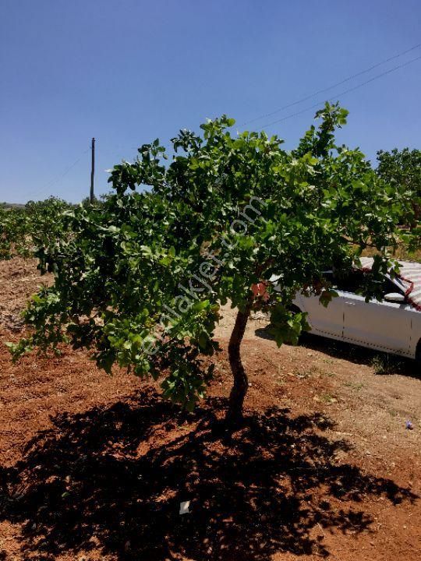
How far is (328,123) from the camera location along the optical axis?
4012mm

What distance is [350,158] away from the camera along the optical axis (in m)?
3.62

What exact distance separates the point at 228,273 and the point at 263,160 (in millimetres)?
1173

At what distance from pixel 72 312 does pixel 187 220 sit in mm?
1282

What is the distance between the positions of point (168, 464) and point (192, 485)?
43 cm

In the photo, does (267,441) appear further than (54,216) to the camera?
Yes

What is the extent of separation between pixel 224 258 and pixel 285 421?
3.08 m

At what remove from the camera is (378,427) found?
479 centimetres

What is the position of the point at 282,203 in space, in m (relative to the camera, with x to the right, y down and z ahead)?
(0.56, -0.60, 3.10)

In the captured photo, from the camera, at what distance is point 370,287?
3.50 metres

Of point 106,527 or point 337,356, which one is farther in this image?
point 337,356

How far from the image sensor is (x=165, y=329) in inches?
93.0

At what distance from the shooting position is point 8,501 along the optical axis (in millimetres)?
3760

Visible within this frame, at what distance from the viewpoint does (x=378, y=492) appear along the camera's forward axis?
12.2 feet

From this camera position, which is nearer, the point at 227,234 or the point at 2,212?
the point at 227,234

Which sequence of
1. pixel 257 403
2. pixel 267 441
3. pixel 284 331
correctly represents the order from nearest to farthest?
pixel 284 331 → pixel 267 441 → pixel 257 403

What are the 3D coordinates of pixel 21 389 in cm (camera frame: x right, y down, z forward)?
(-272, 158, 573)

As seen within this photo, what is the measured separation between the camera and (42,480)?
3990mm

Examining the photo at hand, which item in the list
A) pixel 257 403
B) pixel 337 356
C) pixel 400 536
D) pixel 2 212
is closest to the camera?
pixel 400 536

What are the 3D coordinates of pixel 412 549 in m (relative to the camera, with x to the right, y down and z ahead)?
(1.55, 2.07, 3.05)

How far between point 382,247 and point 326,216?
55cm

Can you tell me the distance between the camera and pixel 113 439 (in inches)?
181

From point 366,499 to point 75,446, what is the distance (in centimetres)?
307
